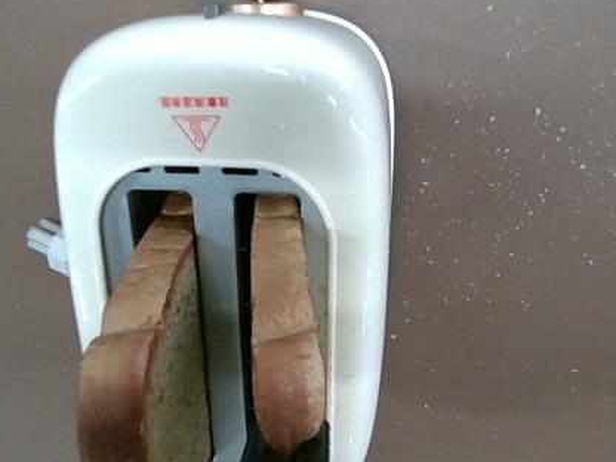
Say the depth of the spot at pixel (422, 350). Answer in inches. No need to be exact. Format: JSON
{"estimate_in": 16}
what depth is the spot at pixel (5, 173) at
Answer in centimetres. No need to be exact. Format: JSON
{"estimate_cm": 40}
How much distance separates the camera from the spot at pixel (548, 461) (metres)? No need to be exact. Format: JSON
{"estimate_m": 0.43}
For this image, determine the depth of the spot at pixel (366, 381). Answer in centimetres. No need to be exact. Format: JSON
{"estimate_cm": 24}
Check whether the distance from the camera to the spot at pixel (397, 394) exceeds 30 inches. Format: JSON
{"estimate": false}
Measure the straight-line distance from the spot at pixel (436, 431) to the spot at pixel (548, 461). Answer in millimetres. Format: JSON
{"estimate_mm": 89}
